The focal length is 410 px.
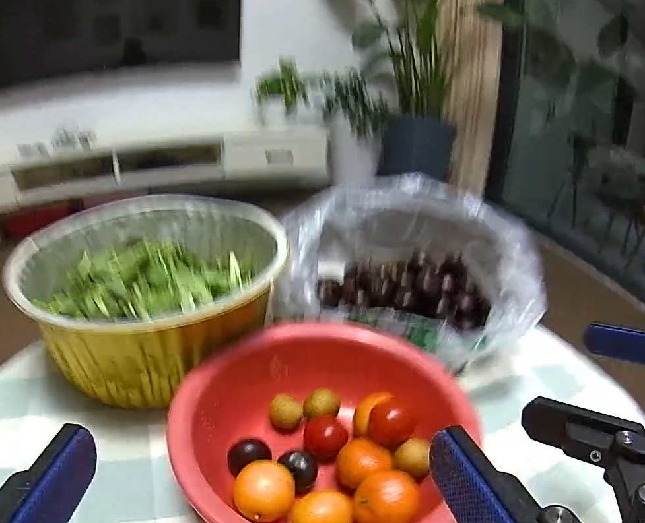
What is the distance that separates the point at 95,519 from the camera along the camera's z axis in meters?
0.190

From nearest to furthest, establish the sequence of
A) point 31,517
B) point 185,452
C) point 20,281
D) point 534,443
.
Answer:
point 31,517
point 185,452
point 20,281
point 534,443

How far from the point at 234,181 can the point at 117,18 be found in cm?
104.0

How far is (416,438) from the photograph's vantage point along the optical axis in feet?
0.832

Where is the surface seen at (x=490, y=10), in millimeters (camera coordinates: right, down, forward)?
(798, -1152, 1488)

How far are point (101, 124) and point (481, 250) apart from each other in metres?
1.955

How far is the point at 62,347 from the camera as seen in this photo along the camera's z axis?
0.246 metres

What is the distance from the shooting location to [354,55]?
2170mm

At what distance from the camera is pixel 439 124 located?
2.048 meters

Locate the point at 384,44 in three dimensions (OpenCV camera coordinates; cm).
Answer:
(39.0, -124.4, 208.4)

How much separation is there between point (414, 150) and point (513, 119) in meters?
1.004

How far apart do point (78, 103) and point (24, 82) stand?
312 mm

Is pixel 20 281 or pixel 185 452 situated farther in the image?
pixel 20 281

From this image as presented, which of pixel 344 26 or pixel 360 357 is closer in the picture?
pixel 360 357

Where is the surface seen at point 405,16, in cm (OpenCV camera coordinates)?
(52.1, -142.2, 201.9)

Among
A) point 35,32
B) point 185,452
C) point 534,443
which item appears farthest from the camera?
point 35,32

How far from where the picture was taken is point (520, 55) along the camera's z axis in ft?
7.433

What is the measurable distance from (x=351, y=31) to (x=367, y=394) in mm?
2310

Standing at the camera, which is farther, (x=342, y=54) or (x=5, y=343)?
(x=342, y=54)

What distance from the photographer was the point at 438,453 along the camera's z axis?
0.105 meters

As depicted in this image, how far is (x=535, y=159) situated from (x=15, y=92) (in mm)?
3133

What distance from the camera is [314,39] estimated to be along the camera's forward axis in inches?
80.00

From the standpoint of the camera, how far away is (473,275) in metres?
0.422
